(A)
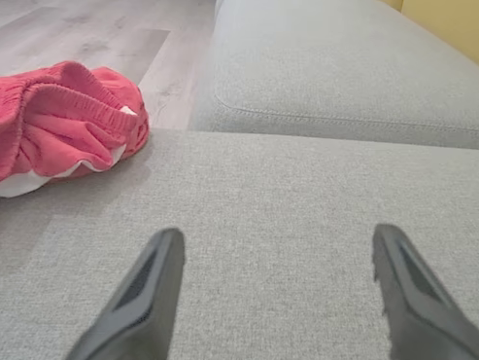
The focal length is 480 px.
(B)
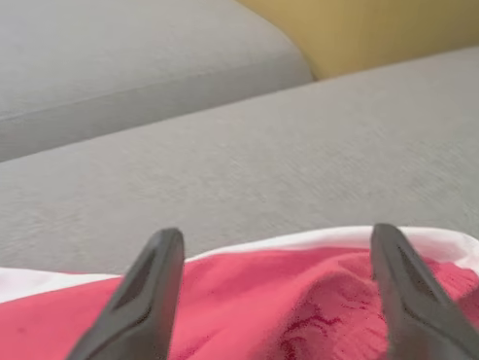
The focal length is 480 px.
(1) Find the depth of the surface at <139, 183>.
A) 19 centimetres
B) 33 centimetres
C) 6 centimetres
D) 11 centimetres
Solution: B
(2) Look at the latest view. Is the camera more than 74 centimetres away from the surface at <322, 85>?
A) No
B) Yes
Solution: A
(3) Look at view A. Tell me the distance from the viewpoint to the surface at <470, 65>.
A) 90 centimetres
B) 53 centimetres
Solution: A
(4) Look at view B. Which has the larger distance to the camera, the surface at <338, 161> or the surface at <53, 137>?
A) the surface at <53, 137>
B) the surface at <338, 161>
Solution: A
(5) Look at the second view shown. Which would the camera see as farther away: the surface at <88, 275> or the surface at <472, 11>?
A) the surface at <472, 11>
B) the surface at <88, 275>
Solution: A
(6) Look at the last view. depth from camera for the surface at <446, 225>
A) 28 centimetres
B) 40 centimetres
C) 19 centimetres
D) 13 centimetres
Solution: A
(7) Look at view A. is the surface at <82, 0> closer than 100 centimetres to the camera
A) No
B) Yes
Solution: A
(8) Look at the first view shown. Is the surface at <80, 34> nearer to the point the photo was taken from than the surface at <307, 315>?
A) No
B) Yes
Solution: A
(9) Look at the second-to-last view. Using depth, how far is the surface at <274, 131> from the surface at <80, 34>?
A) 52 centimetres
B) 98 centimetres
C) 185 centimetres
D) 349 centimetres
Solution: C
